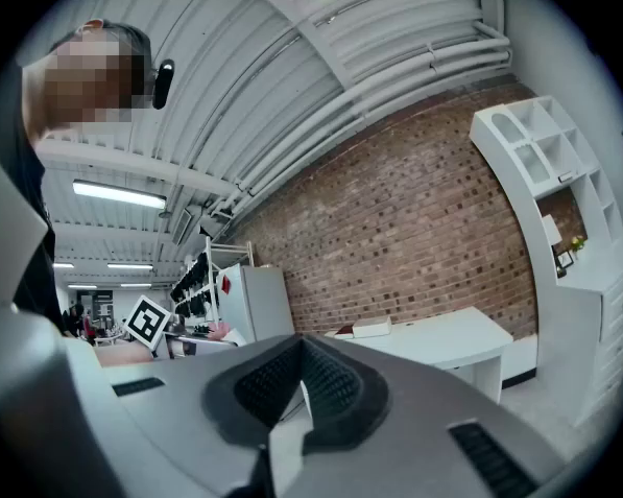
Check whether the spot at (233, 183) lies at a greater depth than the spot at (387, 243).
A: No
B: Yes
B

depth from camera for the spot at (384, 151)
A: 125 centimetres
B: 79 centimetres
A

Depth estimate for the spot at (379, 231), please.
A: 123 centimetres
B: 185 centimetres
A

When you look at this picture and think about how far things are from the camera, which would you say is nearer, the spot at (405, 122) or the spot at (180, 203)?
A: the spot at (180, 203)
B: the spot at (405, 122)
B

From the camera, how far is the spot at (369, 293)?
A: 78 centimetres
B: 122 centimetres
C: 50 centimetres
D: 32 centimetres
B

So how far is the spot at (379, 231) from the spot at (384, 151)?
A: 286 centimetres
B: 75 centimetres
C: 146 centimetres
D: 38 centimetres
B

